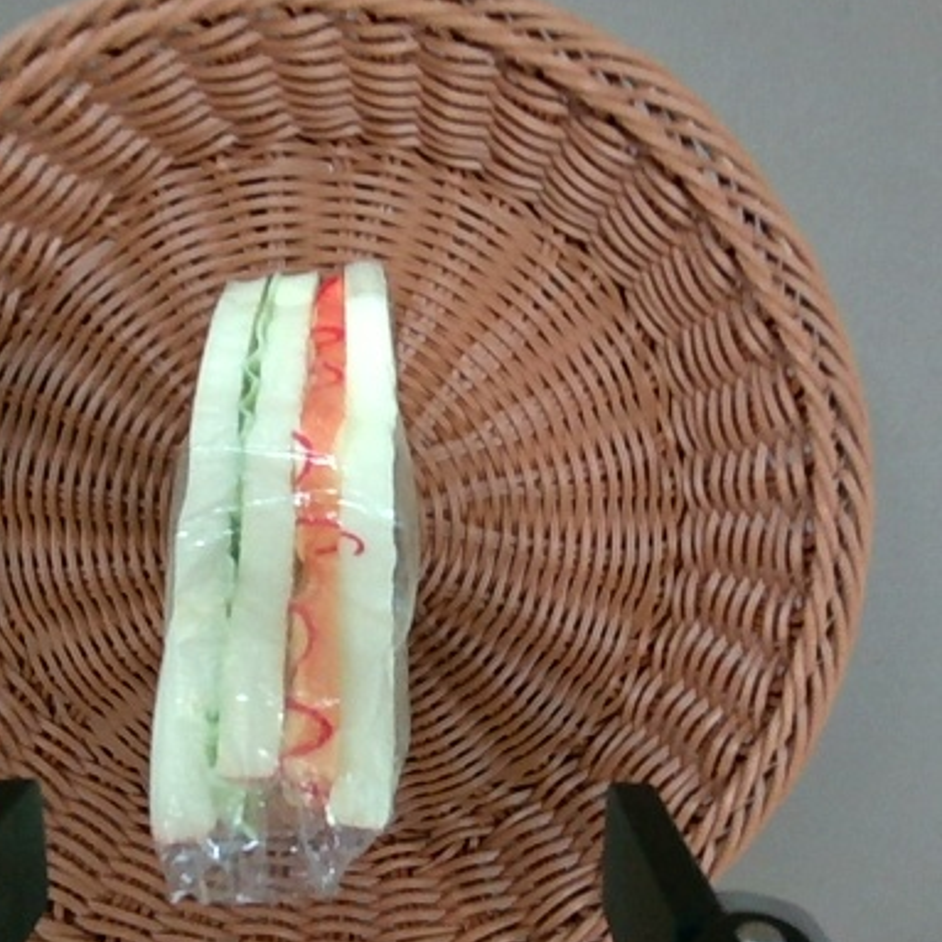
Operator: To get the tool pointing straight at the basket near (643, 379), which way do I go and by how much? Answer in mm. A rough figure will do.
Robot: 85 right / 65 up
Operator: What advance is still needed to bring the fingertips level with the basket near (643, 379)? Answer in mm. A rough figure will do. Digits only.
Robot: 136
